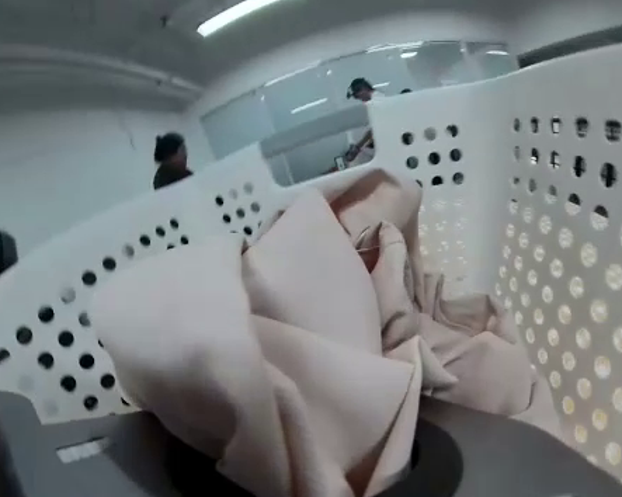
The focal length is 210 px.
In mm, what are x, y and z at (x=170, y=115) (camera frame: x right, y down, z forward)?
(-2163, -2101, 2725)

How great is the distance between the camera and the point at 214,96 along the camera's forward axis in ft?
9.502

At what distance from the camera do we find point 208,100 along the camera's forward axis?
292.9 centimetres

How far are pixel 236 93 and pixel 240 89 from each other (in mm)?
91

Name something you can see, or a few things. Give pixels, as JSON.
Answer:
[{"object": "beige cloth", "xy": [309, 329]}]

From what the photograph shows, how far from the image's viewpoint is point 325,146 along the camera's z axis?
3153mm

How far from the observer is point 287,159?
3.292 metres

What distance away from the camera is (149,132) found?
2321mm

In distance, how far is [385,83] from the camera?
8.611ft

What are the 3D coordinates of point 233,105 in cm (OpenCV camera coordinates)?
(-121.9, -227.7, 298.9)

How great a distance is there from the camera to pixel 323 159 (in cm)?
323.1

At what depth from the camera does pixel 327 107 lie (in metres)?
2.894
